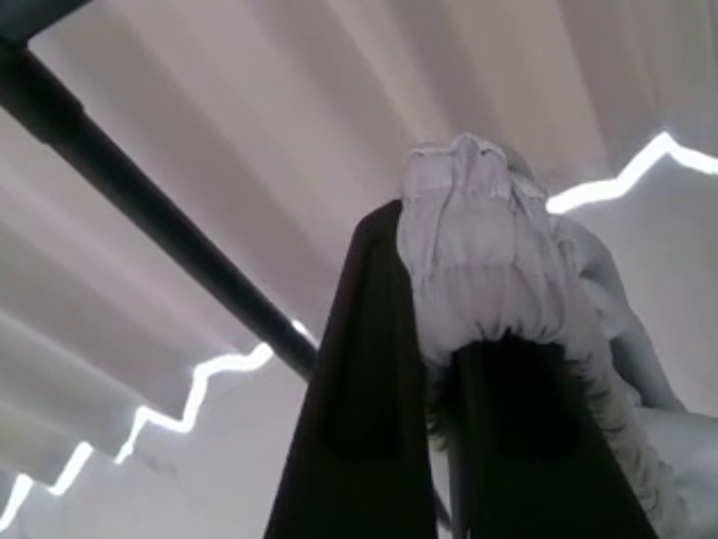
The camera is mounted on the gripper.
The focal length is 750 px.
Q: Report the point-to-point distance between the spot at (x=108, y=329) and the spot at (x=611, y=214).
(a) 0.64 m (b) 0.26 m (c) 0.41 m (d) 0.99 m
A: d
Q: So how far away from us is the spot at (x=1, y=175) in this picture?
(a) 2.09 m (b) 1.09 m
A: b
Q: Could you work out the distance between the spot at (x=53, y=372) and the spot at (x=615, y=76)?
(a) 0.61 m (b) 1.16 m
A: b
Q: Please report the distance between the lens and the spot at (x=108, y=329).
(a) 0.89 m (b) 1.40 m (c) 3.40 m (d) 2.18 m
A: b
